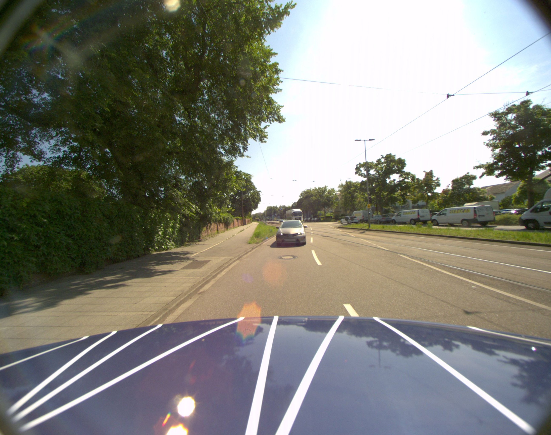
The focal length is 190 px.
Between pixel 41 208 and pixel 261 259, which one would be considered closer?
pixel 41 208

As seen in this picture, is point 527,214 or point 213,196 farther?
point 527,214

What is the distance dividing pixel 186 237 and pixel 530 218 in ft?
77.7

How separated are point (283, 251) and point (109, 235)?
6.96m

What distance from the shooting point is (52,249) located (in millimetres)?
4910

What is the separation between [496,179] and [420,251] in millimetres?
16488

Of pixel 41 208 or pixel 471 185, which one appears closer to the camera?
pixel 41 208

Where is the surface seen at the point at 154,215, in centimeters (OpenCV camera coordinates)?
(-574, -19, 909)

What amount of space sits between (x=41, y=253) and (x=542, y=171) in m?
29.4

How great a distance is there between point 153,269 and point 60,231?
2.50m

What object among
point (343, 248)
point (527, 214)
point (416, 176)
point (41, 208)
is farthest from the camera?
point (416, 176)

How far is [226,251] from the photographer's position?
10260 millimetres

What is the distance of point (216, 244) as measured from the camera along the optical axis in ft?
42.2

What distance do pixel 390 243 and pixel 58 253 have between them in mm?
13401

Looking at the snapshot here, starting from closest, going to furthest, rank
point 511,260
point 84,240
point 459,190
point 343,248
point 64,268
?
point 64,268
point 84,240
point 511,260
point 343,248
point 459,190

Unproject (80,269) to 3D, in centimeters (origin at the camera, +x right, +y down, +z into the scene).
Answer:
(-578, 147, 570)

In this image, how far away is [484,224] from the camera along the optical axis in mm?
18129

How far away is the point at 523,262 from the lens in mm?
5962

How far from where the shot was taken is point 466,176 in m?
43.9

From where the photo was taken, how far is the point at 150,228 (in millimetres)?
8823

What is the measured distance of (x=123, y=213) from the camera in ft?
24.9

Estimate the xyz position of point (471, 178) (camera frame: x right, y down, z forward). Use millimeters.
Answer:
(43653, -9096, 43360)

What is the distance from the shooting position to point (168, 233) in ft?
32.9
